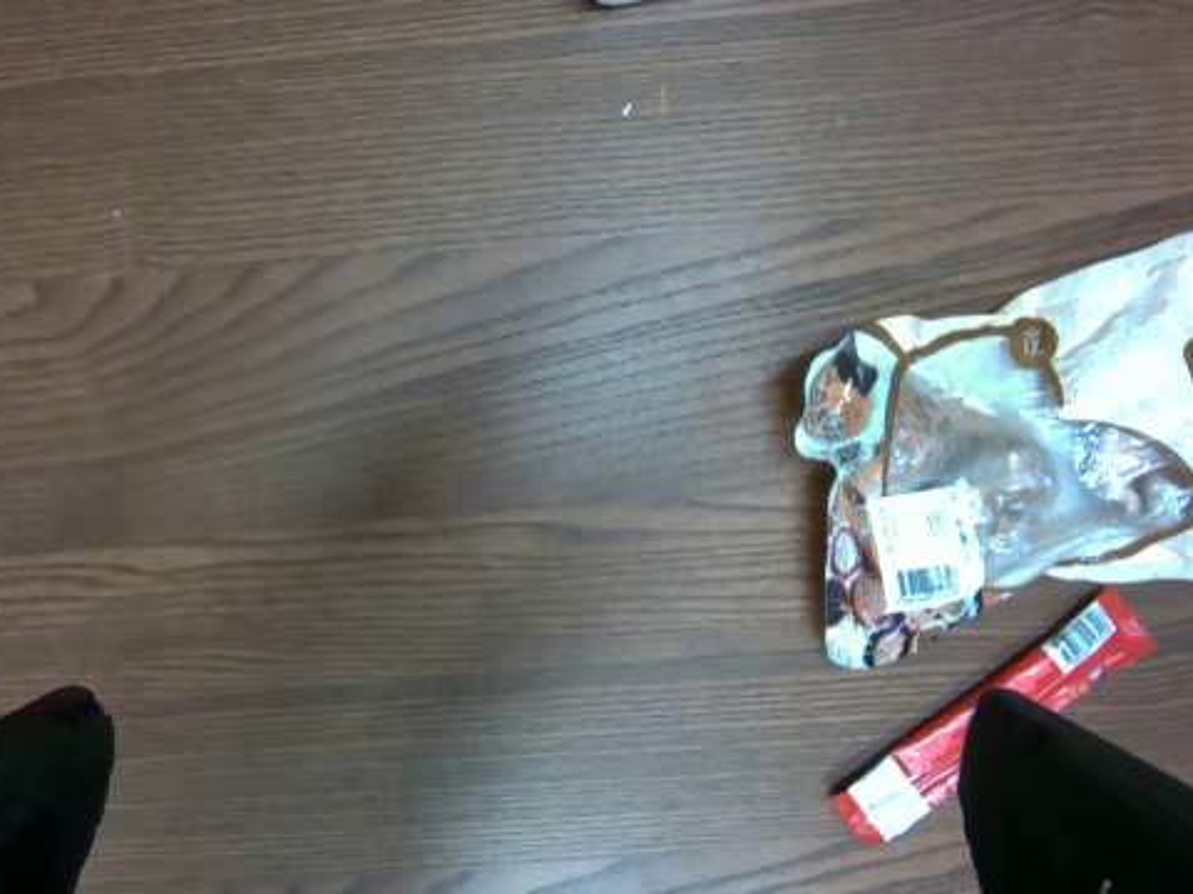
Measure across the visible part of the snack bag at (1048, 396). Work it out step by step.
Actual size ≈ 13.2 cm
Opposite edges: (1027, 291), (1086, 578)
Size in the image = √((1086 - 1027)² + (578 - 291)²) = 293 px
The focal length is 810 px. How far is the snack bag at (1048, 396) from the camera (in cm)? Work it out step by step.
Distance from the camera = focal length · actual size / size in the image = 810 · 13.2 / 293 = 36.5 cm
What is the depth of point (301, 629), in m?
0.368
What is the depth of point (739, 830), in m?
0.371
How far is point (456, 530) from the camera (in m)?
0.366
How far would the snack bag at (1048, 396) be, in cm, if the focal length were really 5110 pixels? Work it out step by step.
Distance from the camera = focal length · actual size / size in the image = 5110 · 13.2 / 293 = 230.2 cm
